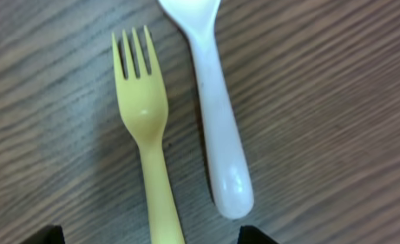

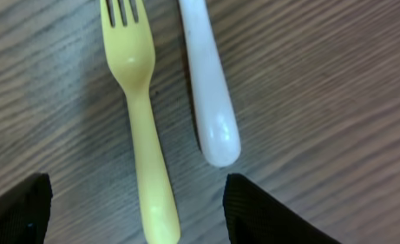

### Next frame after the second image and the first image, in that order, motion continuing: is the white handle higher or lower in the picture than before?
lower

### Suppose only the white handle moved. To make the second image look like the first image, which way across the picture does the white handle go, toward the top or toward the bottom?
toward the bottom

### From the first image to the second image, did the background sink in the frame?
no

